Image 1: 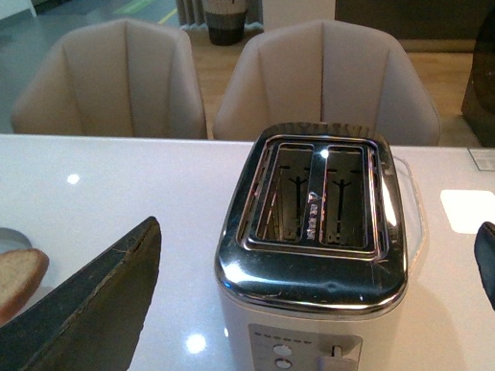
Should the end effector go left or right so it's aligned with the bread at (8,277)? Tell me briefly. Left, as far as I can tell.
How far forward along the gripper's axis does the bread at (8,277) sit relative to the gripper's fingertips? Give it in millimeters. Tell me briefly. 201 millimetres or so.
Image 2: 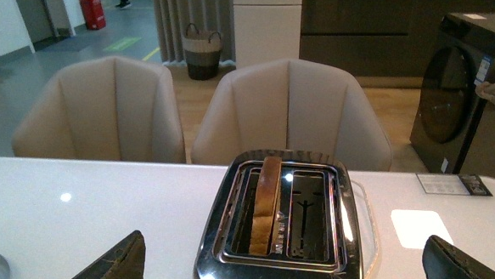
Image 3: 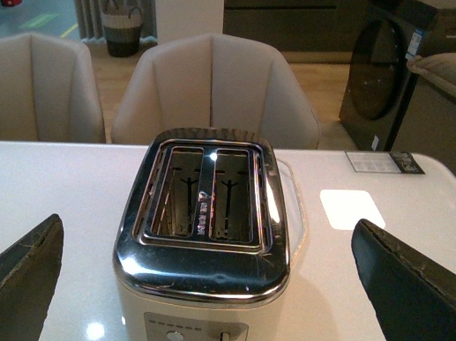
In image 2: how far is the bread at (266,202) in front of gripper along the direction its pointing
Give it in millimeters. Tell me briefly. About 200 millimetres.
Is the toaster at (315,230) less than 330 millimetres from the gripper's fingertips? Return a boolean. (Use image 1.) True
